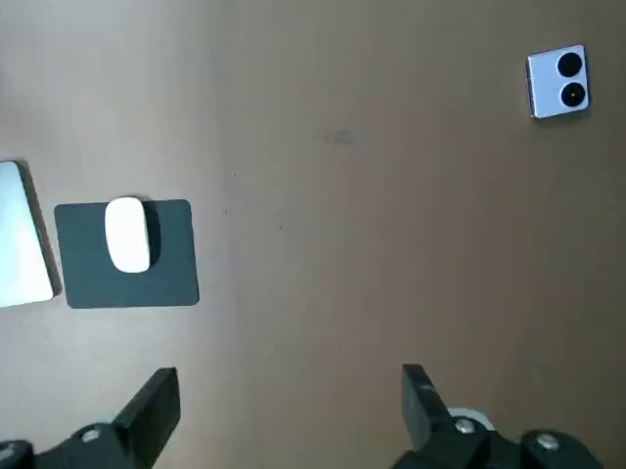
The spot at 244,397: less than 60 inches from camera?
Yes
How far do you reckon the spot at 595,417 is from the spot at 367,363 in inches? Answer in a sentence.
The real-world distance between the spot at 595,417 and the spot at 367,363 is approximately 14.9 inches.
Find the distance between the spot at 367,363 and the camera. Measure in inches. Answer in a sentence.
The image puts the spot at 367,363 at a depth of 23.5 inches.
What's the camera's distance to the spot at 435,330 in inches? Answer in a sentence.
The estimated depth of the spot at 435,330 from the camera is 23.0 inches.
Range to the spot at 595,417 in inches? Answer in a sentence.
The camera's distance to the spot at 595,417 comes out to 23.7 inches.
